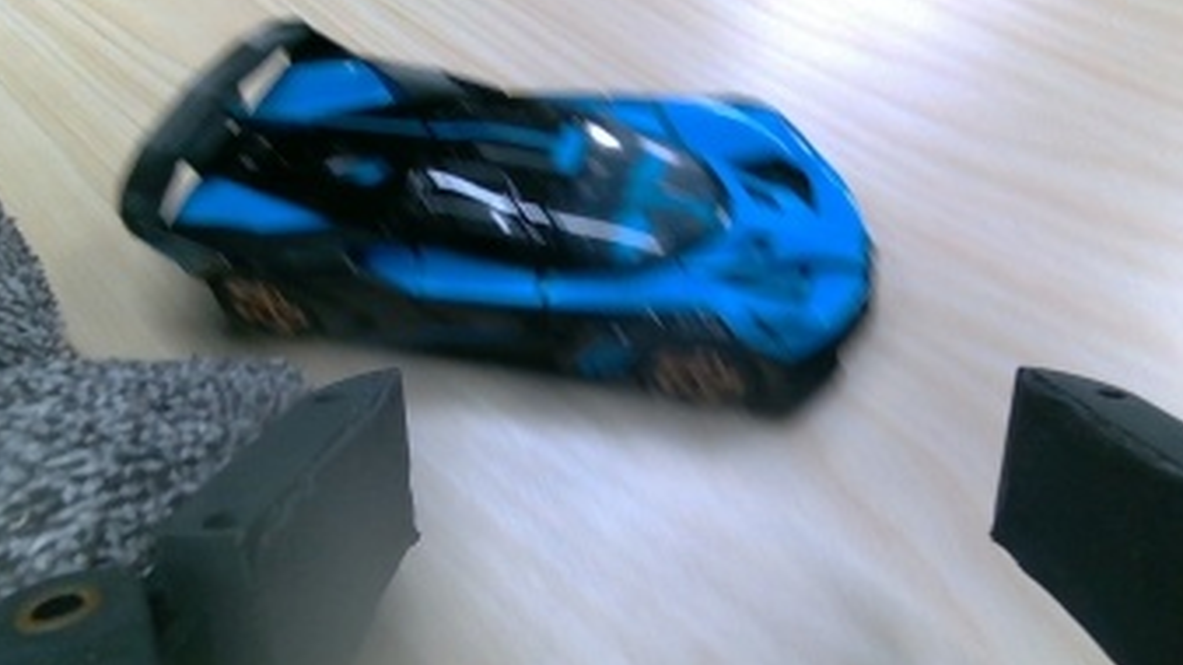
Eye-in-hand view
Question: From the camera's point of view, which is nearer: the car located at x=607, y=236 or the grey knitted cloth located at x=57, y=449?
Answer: The grey knitted cloth is closer.

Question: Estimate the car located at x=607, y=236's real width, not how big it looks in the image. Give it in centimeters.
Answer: About 5.6 cm.

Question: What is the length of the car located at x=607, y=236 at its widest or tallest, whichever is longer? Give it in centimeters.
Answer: Around 15.0 cm, longest side.

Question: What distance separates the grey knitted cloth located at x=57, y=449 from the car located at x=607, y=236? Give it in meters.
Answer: I'd say 0.092 m.

